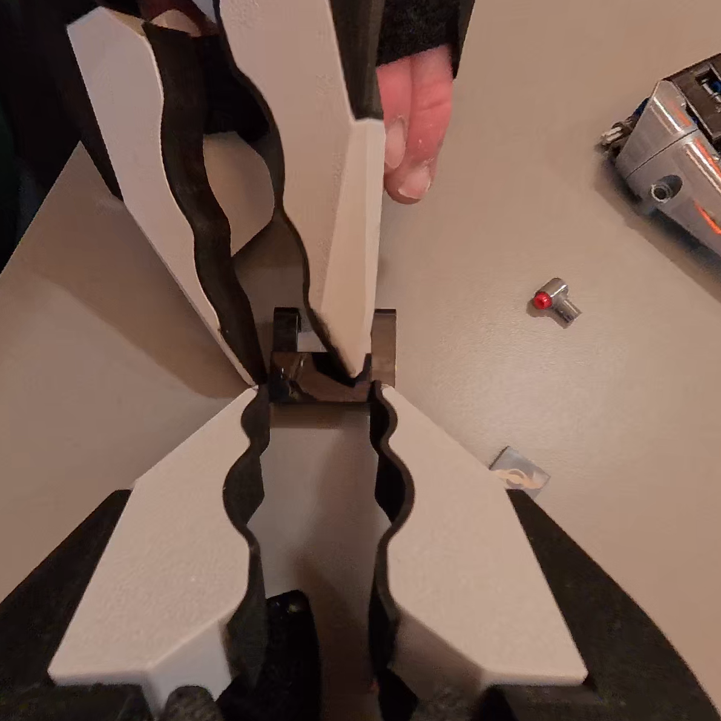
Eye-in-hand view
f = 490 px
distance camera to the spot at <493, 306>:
7.2 inches.
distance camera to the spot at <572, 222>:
7.9 inches.
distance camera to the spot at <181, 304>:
6.9 inches.
